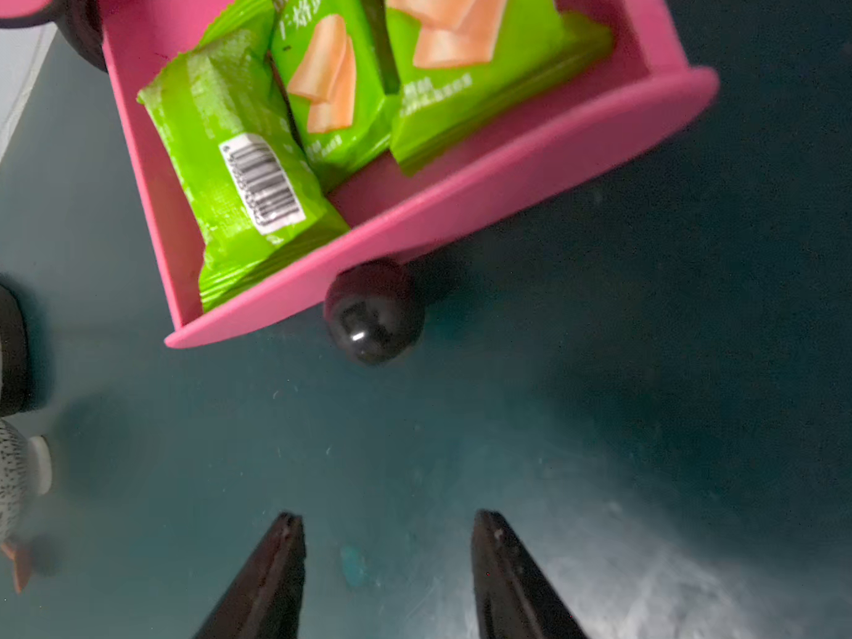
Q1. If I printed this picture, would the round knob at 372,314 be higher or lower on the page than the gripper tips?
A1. Higher.

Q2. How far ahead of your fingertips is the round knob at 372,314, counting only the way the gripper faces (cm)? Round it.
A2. About 4 cm.

